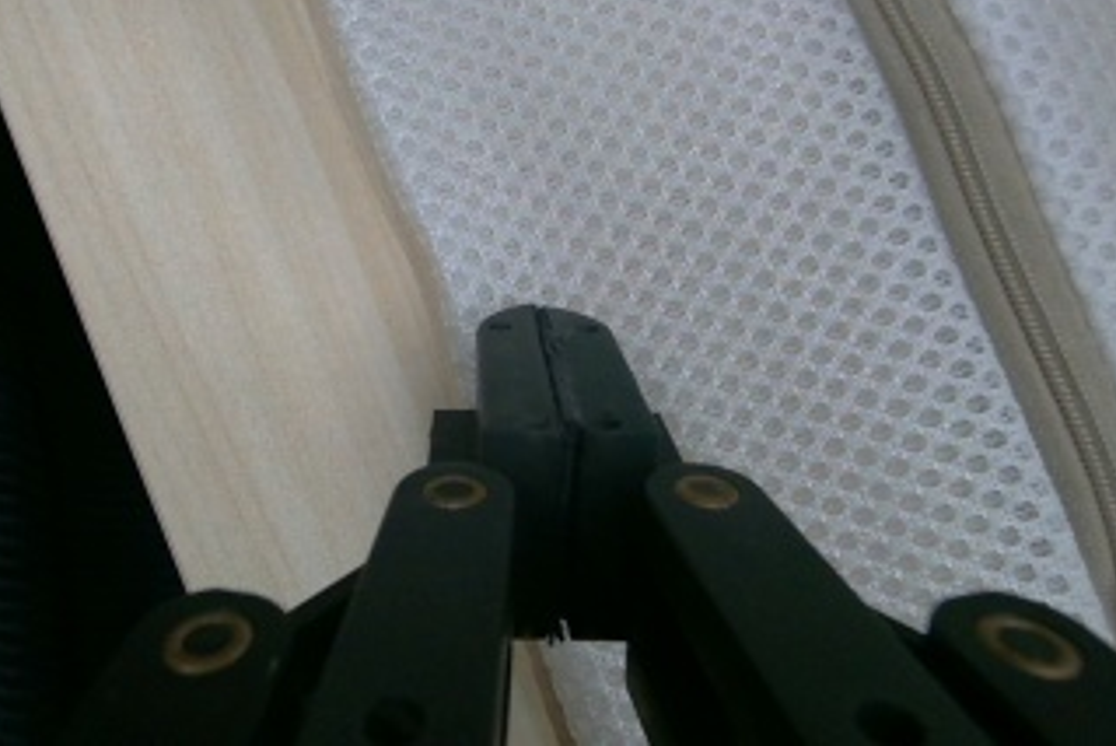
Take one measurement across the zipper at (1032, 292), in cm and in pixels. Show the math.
True span ≈ 1.3 cm
Edge pixels: (982, 315), (1068, 277)
Span in the image = √((1068 − 982)² + (315 − 277)²) = 94 px
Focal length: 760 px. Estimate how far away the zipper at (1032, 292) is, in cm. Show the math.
Distance from the camera = focal length × true span / span in the image = 760 × 1.3 / 94 = 10.5 cm
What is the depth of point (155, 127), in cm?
12.0
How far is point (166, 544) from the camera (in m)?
0.123
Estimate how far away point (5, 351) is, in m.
0.122
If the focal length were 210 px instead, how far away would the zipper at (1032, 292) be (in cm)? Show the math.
Distance from the camera = focal length × true span / span in the image = 210 × 1.3 / 94 = 2.9 cm
